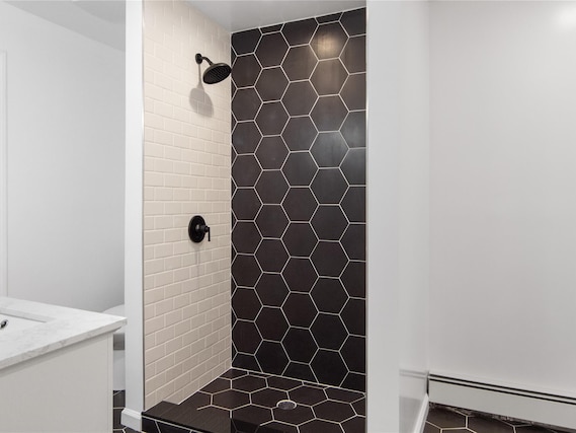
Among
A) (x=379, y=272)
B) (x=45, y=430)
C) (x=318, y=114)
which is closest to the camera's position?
(x=45, y=430)

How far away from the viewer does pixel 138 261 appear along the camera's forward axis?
85.8 inches

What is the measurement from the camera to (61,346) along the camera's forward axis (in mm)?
1159

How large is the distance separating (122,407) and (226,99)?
197 cm

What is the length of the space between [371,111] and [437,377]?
163cm

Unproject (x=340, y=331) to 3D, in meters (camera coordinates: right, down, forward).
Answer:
(0.32, 0.70, 2.65)

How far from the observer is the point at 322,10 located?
2582 mm

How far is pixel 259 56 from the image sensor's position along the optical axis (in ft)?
9.27

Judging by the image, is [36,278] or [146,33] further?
[36,278]

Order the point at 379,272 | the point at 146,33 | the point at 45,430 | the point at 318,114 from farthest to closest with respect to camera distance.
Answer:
the point at 318,114, the point at 146,33, the point at 379,272, the point at 45,430

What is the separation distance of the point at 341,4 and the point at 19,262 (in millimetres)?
2466

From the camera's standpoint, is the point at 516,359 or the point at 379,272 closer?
the point at 379,272

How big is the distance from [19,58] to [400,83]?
229 centimetres

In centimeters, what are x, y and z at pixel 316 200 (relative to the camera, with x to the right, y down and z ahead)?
(18, -10, 269)

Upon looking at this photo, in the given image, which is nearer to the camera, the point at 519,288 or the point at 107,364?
the point at 107,364

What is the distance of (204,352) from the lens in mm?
2669

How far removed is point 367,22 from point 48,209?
7.49ft

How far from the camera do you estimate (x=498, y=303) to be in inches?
92.8

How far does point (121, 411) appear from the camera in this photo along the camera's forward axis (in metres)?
2.27

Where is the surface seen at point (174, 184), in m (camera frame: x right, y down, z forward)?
(-0.64, -0.18, 2.39)

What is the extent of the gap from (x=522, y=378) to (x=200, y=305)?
1.83 metres

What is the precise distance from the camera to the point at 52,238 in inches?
110

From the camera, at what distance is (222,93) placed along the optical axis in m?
2.82
